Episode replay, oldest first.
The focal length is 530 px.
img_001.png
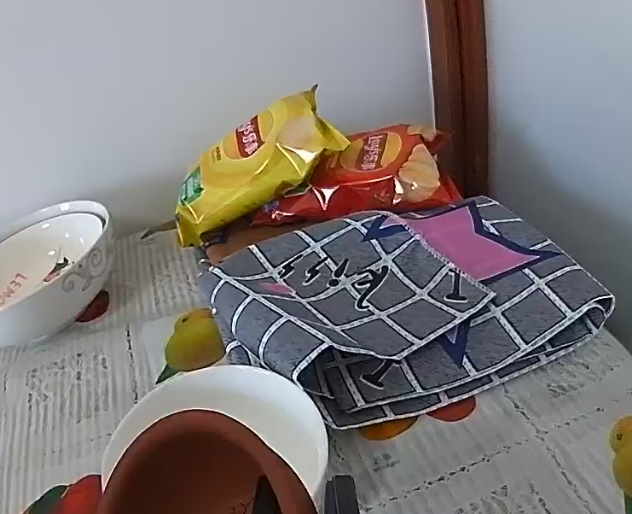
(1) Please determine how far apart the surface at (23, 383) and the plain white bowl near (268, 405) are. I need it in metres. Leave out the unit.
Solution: 0.253
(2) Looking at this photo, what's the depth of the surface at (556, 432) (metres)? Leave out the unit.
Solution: 0.297
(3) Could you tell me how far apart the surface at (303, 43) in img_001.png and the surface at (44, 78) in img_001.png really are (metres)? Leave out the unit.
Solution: 0.293
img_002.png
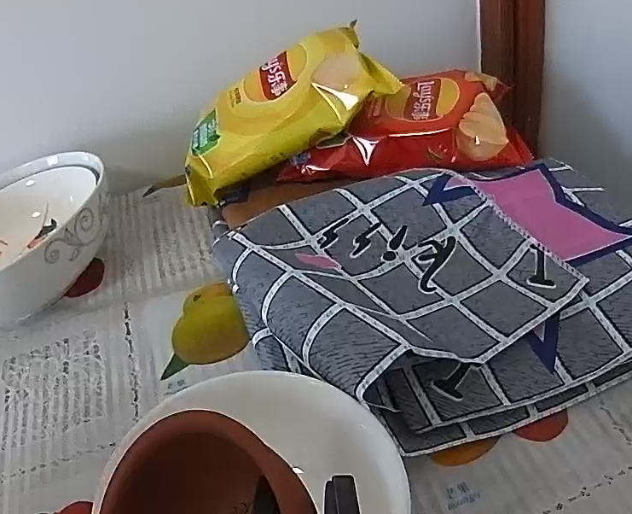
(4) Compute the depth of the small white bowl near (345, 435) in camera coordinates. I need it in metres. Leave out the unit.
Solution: 0.201
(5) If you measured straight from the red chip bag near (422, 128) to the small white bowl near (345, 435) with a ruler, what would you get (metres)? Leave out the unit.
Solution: 0.266
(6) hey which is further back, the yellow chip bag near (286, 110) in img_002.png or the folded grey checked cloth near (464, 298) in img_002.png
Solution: yellow chip bag
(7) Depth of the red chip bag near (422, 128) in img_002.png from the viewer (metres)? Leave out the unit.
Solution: 0.393
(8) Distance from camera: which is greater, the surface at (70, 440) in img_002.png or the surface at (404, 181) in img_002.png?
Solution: surface at (404, 181) in img_002.png
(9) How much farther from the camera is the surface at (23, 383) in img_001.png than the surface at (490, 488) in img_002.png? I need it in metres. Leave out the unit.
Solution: 0.173
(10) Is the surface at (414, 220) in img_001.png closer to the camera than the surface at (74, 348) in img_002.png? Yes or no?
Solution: no
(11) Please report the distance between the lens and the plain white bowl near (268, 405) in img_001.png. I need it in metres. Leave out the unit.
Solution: 0.287
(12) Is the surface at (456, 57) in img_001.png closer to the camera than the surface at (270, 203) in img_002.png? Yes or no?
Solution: no
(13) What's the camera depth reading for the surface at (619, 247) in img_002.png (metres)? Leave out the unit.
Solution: 0.290
